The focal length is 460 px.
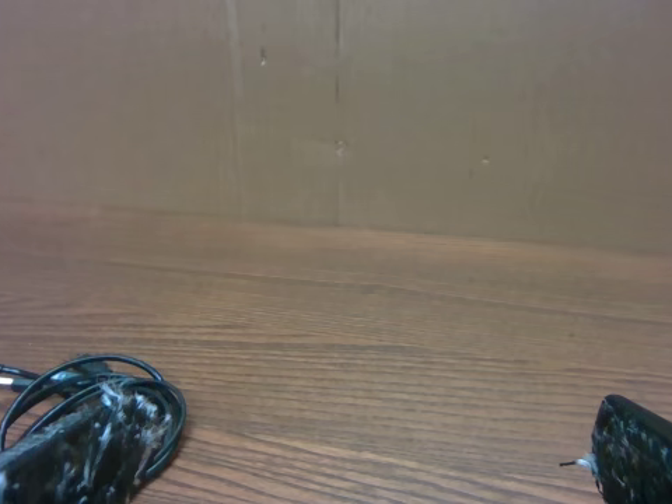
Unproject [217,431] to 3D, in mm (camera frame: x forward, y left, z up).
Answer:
(328, 82, -127)

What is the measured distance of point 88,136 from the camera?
686mm

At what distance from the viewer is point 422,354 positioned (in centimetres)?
38.9

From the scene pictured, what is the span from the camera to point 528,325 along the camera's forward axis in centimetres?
41.7

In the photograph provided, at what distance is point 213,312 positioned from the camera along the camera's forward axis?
46.2cm

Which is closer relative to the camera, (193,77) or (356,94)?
(356,94)

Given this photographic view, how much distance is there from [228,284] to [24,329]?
19.0 cm

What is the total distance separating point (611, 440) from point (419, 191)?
52.2 cm

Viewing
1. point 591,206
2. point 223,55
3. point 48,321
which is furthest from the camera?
point 223,55

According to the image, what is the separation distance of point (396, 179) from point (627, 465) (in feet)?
1.739

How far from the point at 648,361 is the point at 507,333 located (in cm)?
11.7

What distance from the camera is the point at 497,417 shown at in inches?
12.59

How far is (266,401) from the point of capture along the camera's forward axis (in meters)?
0.351

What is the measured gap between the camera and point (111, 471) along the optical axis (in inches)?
3.38

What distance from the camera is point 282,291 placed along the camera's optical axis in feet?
1.613

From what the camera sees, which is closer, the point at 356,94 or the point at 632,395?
the point at 632,395

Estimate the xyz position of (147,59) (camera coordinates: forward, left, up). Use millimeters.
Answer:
(617, 246, 254)
